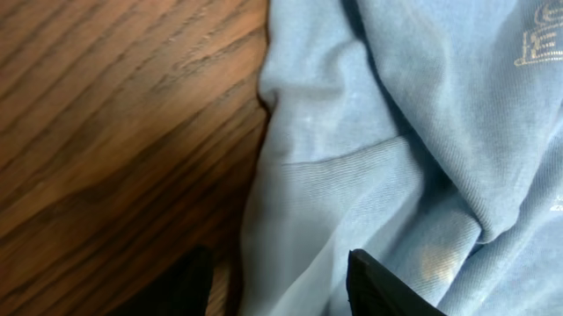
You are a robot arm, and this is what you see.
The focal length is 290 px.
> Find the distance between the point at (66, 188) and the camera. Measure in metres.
0.090
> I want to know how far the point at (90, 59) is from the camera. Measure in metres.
0.089
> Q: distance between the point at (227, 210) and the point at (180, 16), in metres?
0.069
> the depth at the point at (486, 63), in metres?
0.120
